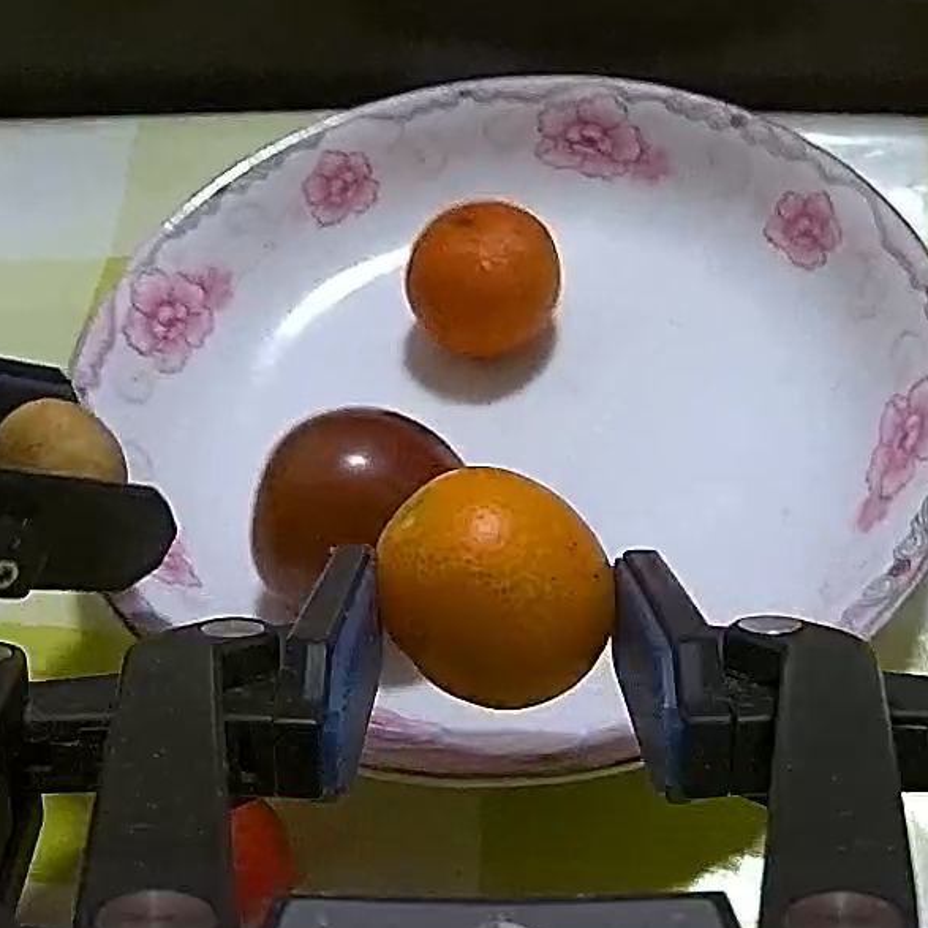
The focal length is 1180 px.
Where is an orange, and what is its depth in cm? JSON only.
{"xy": [497, 587], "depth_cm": 13.8}
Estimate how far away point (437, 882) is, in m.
0.185
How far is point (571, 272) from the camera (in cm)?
27.9
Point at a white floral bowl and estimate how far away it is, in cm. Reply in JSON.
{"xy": [751, 388], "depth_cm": 25.0}
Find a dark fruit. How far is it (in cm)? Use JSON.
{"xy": [339, 473], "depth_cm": 19.8}
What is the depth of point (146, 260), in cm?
25.9
